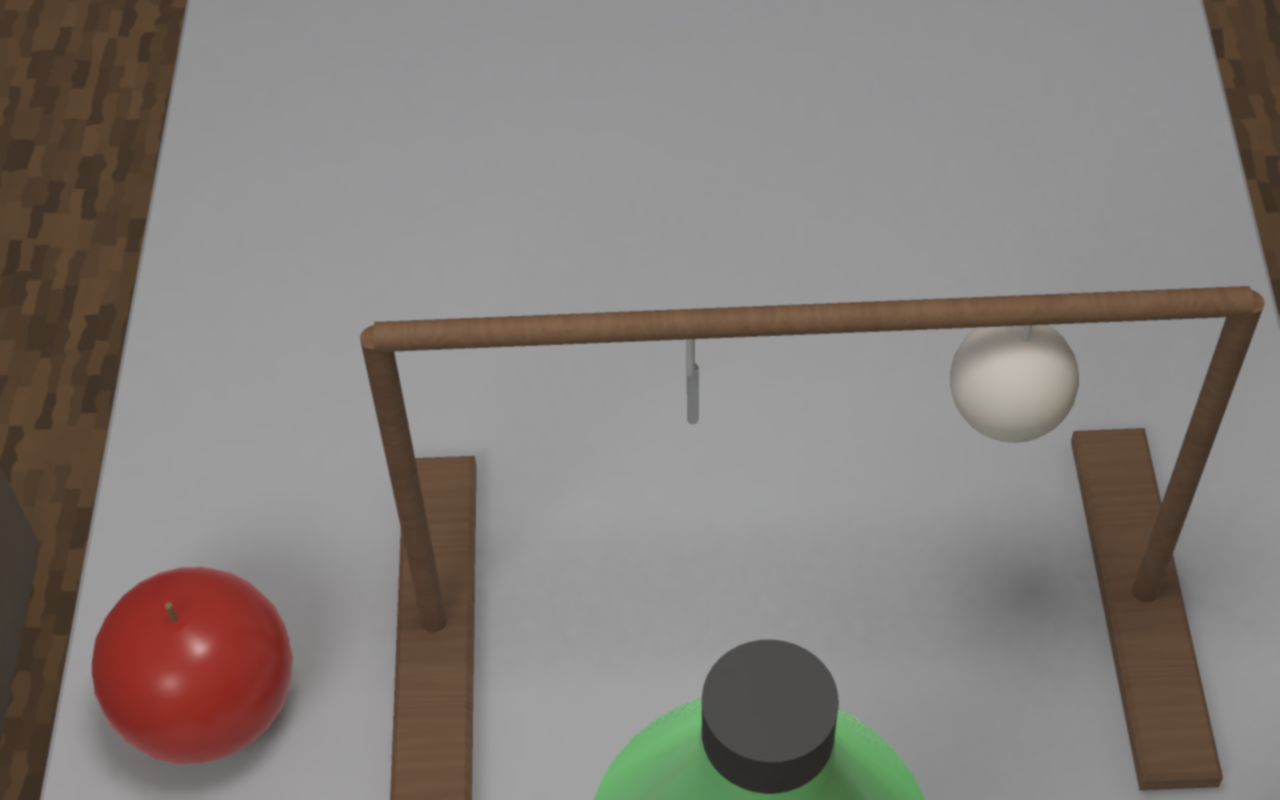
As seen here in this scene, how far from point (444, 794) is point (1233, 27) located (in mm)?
1422

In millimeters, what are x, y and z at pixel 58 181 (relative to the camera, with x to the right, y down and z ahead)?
(-529, -199, 1837)

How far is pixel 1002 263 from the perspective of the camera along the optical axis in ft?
3.00

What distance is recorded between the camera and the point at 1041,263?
915mm

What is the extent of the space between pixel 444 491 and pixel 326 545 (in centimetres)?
5.4

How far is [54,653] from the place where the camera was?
155.0 cm

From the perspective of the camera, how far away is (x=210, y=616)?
2.422 ft

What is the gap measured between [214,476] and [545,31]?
0.30 m

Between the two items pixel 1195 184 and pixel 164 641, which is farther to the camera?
pixel 1195 184

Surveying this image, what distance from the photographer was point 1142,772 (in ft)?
2.48

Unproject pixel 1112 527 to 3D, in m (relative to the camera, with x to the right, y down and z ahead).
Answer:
(0.191, 0.052, 0.817)

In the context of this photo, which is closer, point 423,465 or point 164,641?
point 164,641

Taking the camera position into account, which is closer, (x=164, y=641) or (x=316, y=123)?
(x=164, y=641)

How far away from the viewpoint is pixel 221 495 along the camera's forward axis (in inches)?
33.45

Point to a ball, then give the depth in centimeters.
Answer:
(1014, 381), 65.9 centimeters

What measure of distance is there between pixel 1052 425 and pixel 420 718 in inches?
10.58

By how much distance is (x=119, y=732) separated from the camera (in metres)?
0.75

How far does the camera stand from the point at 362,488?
2.790 feet
